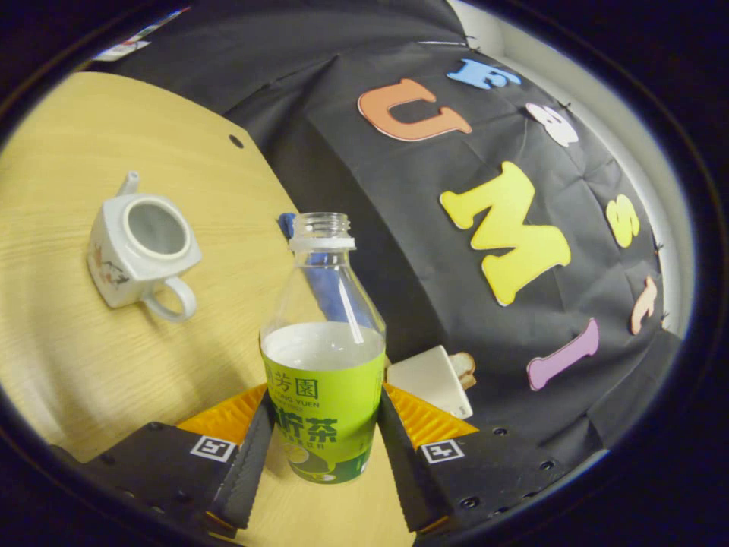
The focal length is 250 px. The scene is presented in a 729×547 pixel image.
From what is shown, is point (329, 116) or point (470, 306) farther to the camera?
point (329, 116)

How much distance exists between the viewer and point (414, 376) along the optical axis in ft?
1.405

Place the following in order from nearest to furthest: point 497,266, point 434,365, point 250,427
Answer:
point 250,427 → point 434,365 → point 497,266

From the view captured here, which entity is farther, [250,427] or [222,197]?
[222,197]

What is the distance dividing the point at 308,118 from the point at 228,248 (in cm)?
65.1

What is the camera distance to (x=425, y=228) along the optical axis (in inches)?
22.03

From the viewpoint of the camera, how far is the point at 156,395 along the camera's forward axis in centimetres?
9.4

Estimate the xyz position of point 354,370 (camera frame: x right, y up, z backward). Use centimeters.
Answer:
(-0.3, -4.7, -9.7)

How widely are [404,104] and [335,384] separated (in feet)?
2.808

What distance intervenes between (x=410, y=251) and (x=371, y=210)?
0.479ft

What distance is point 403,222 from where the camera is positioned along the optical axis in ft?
1.859

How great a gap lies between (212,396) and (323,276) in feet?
0.463

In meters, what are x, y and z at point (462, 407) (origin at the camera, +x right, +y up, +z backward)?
(0.174, -0.248, -0.327)

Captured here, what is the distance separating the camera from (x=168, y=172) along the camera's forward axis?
215mm

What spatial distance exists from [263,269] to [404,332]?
1.223ft

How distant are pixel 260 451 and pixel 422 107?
90.3 cm

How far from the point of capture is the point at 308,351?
9.5 centimetres

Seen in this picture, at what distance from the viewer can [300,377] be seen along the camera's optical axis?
92 millimetres

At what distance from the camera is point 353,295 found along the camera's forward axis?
0.363ft

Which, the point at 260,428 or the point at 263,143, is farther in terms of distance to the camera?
the point at 263,143

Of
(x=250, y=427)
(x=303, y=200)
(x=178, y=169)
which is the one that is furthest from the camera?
(x=303, y=200)

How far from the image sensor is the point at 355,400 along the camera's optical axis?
0.098m

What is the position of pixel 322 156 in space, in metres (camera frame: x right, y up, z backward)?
(-0.107, 0.376, -0.610)
